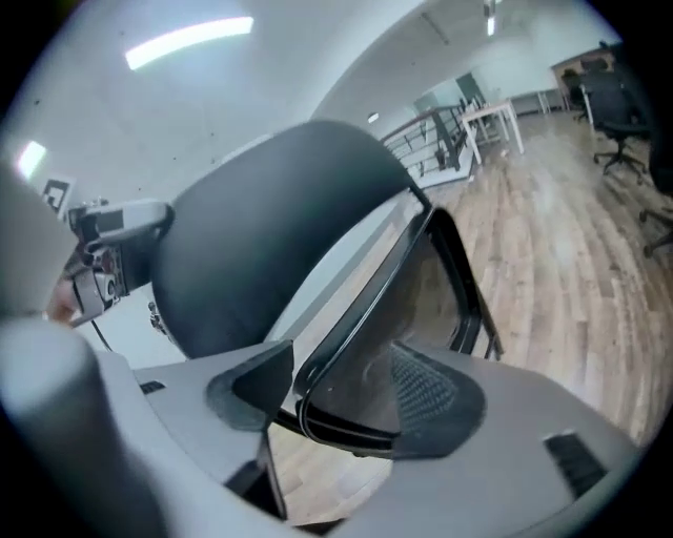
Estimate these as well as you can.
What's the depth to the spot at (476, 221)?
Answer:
about 109.1 cm
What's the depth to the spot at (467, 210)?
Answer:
about 126.7 cm
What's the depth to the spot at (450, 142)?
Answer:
about 157.2 cm
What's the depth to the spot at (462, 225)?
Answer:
about 118.8 cm
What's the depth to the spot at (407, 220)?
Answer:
about 41.0 cm
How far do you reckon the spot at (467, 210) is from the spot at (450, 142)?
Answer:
about 120.9 cm
